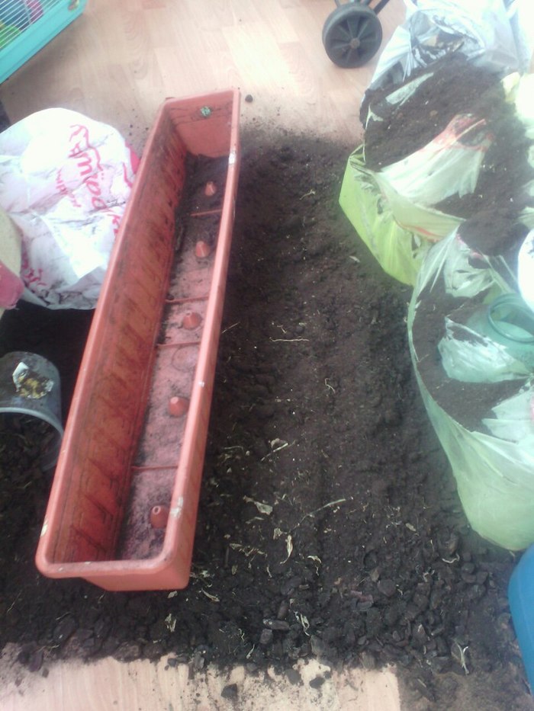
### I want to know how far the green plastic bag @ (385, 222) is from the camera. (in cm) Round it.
120 centimeters

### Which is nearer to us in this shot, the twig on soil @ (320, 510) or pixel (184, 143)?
the twig on soil @ (320, 510)

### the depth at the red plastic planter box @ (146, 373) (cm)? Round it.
115 centimeters

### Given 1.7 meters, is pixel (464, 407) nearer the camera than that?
yes

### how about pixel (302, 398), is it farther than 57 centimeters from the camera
yes

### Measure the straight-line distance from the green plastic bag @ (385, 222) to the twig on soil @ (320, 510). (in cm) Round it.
53 centimeters

